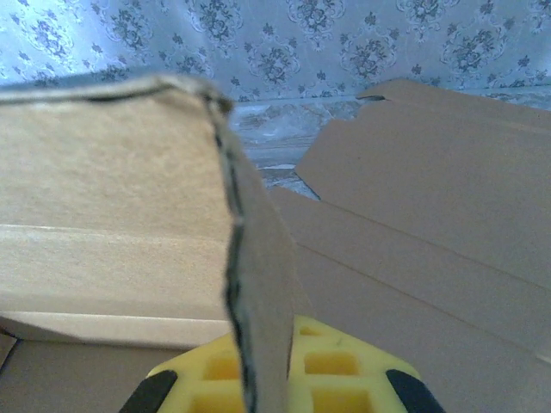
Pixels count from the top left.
Input: Please tell me whether the surface at column 481, row 97 or the surface at column 298, row 339 is farther from the camera.
Output: the surface at column 481, row 97
Input: In terms of distance from the camera, does the surface at column 294, row 344 exceed the surface at column 505, row 101?
Output: no
Input: How far does the camera sit from the surface at column 56, row 43?
Output: ~17.4 inches
